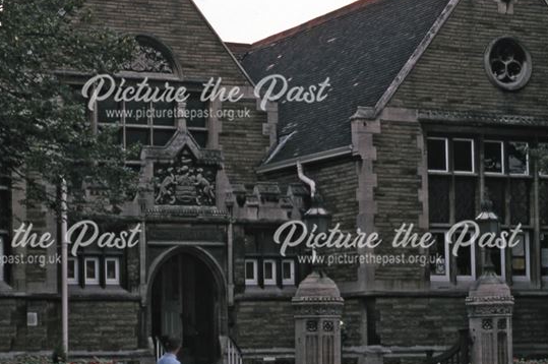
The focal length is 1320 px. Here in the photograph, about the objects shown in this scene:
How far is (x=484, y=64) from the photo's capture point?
103 feet

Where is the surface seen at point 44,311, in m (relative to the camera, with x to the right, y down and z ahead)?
(-4.88, 2.75, 27.84)

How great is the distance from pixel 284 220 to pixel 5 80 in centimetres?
1072

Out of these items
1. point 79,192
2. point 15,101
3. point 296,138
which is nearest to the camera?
point 15,101

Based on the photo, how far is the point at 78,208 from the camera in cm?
2210

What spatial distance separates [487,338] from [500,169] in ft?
30.2

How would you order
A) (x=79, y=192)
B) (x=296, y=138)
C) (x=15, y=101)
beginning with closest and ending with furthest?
(x=15, y=101)
(x=79, y=192)
(x=296, y=138)

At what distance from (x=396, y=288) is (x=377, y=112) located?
3974 mm

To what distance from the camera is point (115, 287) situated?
28493 mm

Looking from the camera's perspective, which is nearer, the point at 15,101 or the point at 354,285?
the point at 15,101

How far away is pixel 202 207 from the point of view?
94.6 ft

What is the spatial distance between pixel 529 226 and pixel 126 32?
10577mm

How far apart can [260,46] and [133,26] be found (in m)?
11.9

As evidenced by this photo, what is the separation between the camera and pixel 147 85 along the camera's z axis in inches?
1222

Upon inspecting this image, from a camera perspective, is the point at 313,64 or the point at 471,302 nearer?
the point at 471,302

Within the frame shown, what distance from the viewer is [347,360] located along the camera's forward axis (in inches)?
1182

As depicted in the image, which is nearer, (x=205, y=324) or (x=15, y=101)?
(x=15, y=101)

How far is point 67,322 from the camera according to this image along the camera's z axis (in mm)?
27725

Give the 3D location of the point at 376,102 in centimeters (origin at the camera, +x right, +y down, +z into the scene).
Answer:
(233, -181, 3038)

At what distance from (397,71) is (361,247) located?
14.1 ft

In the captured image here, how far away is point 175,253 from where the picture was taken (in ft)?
94.5

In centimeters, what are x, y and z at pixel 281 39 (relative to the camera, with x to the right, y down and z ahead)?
(21, -436, 4074)

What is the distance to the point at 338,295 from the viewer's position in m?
21.7
